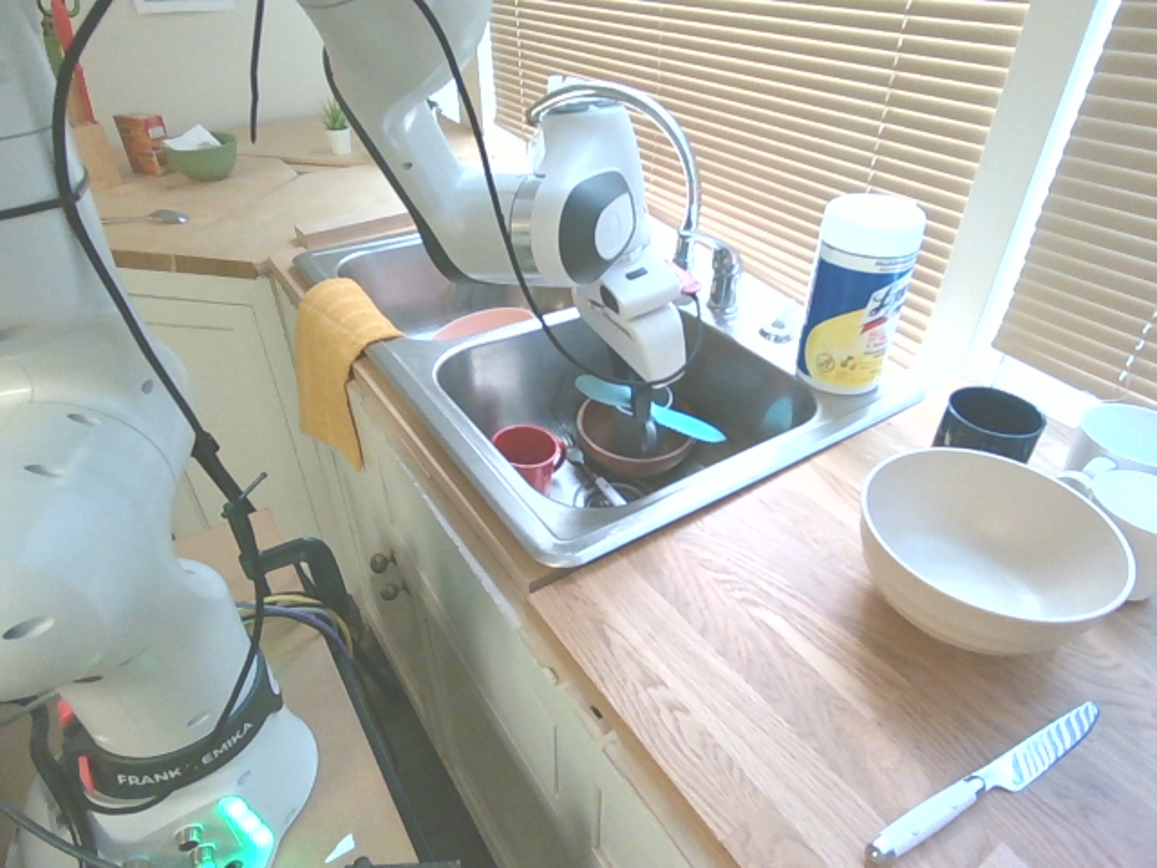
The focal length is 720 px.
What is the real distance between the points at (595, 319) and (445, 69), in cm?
37.8
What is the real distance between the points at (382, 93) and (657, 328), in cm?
31.5
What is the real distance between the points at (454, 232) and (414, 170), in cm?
6.4
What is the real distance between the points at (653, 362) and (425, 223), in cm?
24.1
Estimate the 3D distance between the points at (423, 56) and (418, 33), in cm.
1.5
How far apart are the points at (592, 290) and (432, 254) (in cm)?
15.4
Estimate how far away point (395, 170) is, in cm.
56.3
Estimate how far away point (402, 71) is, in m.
0.429
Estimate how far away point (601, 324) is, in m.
0.782
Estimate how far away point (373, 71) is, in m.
0.434
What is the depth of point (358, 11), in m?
0.391
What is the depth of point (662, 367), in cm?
68.9
